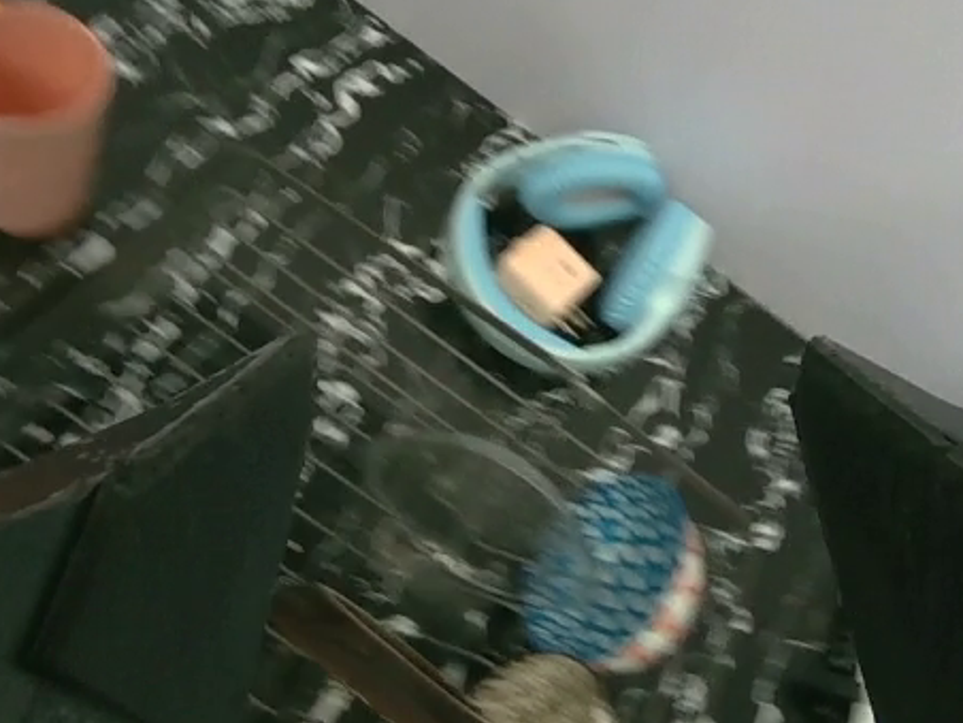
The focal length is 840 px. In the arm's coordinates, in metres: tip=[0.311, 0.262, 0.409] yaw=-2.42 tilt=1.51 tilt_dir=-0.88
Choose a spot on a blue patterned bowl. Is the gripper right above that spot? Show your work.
Blue patterned bowl: pixel (612, 566)
Going straight down, the gripper lands at: (212, 687)
Gap right in the image ≈ 0.189 m
Gap up in the image ≈ 0.062 m
Image right, in the arm's axes = (cos(yaw), sin(yaw)) = (cos(-2.42), sin(-2.42)) = (-0.751, -0.661)
Image up, in the arm's axes = (-sin(yaw), cos(yaw)) = (0.661, -0.751)
Move = gap right × image right + gap up × image up = 0.189 × (-0.751, -0.661) + 0.062 × (0.661, -0.751) = (-0.101, -0.171) m
New position = tip + move = (0.311, 0.262) + (-0.101, -0.171) = (0.210, 0.091) m
Length of the move = √((-0.101)² + (-0.171)²) = 0.199 m
Lined up (within 0.02 m)? 0.199 ≥ 0.02, so no
